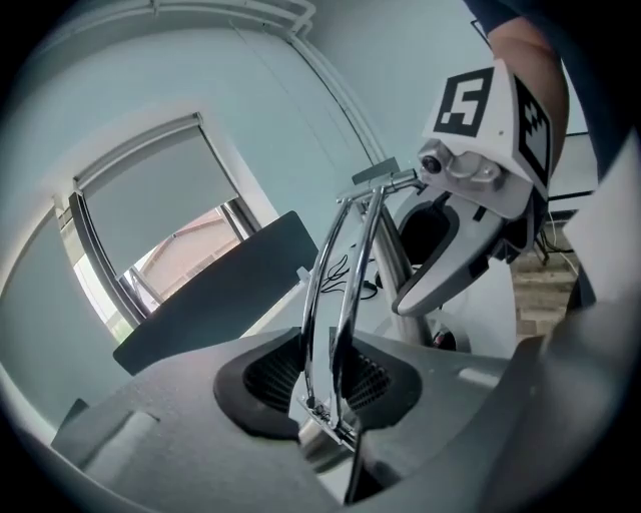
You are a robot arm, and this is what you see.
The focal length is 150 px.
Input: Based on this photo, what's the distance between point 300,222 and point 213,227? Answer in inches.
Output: About 26.7 in, straight-line.
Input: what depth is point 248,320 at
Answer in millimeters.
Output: It's about 452 mm away.
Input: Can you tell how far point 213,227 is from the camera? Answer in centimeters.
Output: Point 213,227 sits about 86.3 cm away.
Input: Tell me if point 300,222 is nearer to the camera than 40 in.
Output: yes
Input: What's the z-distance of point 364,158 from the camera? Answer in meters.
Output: It's roughly 1.117 m from the lens.
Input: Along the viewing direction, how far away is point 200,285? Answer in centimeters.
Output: 37.1 cm, roughly.
